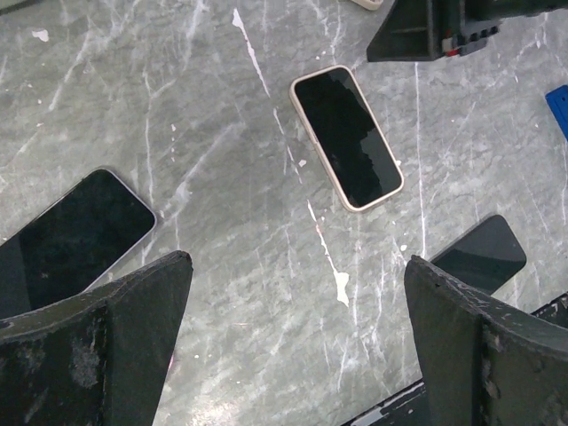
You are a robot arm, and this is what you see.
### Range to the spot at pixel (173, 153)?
36.6 centimeters.

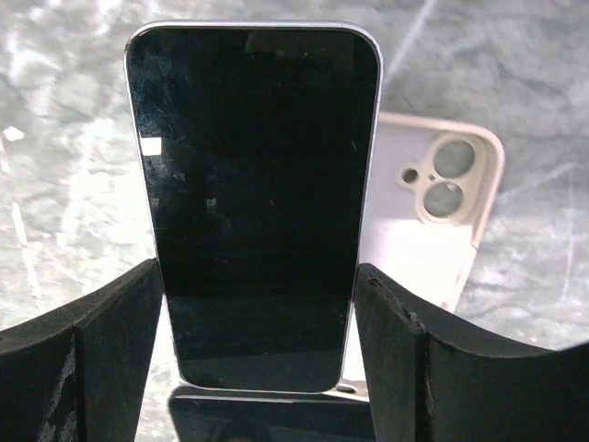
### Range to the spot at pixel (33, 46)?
16.3 centimeters.

